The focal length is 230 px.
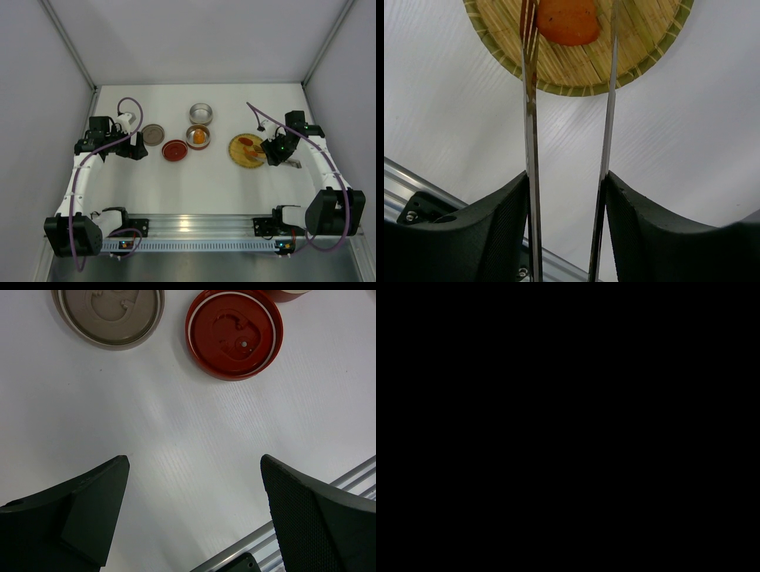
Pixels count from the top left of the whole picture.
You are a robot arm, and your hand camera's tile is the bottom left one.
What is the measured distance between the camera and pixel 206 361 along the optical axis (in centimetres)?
27.8

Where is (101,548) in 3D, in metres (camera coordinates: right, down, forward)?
(-0.043, 0.056, 0.108)

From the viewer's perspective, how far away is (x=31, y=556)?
0.066 metres

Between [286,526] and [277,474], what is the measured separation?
25 millimetres

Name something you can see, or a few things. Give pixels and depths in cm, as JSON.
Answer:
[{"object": "red lid", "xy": [234, 334], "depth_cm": 28.1}, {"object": "grey lid", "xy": [109, 316], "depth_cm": 25.6}]

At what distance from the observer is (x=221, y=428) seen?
12.29 inches

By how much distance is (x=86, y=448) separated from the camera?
0.274m

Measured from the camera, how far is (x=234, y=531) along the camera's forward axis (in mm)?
338

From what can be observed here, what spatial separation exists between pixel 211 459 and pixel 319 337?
237 millimetres

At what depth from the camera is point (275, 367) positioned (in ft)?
1.049

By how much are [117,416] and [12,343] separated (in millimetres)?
132

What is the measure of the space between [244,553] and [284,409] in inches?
8.74

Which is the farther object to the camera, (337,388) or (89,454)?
(337,388)

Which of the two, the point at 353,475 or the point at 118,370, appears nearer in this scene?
the point at 118,370

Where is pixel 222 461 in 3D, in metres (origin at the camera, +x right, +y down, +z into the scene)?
(0.044, 0.042, 0.319)

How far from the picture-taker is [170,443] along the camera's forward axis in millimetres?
298

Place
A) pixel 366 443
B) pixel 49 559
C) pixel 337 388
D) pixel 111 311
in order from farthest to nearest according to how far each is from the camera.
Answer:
1. pixel 366 443
2. pixel 337 388
3. pixel 111 311
4. pixel 49 559

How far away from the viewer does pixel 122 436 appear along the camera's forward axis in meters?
0.282
